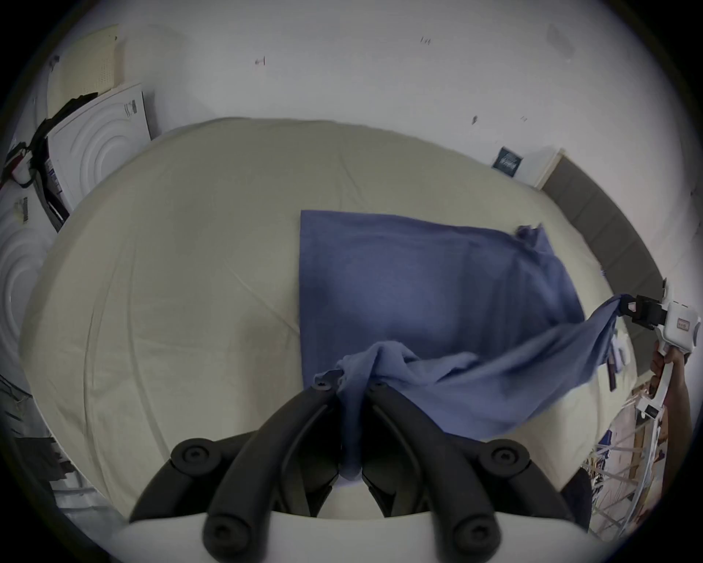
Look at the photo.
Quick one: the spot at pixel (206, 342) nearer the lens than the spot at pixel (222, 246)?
Yes.
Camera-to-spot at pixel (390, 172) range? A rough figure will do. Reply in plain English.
Roughly 418 millimetres from the viewpoint.
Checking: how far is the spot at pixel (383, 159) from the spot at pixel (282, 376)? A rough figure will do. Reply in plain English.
Around 513 millimetres, point to point.
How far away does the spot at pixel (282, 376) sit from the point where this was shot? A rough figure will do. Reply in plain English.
I'd say 165 millimetres.
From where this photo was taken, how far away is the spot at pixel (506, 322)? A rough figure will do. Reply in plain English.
Maybe 227 millimetres.
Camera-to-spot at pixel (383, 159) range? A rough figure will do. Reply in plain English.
Estimated at 464 millimetres.
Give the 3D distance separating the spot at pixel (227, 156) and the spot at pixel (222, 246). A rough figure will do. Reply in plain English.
The distance is about 311 millimetres.
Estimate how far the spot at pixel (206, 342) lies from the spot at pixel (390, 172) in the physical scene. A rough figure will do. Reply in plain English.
The distance is about 455 millimetres.
